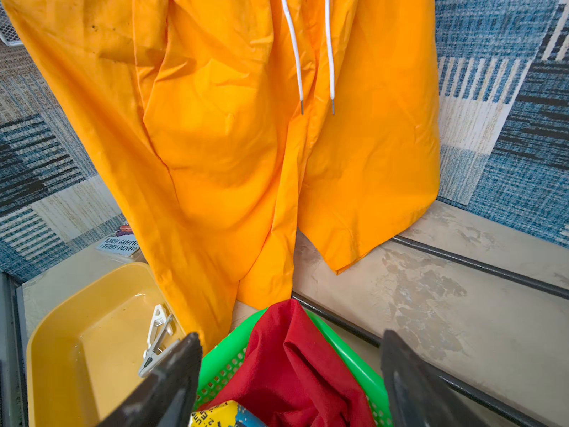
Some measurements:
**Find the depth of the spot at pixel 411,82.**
312 millimeters

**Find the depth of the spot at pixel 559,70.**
328 millimeters

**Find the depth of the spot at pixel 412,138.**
358 millimeters

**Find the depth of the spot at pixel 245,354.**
263 millimeters

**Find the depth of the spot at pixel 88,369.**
358 millimeters

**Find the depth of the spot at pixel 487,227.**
443 millimeters

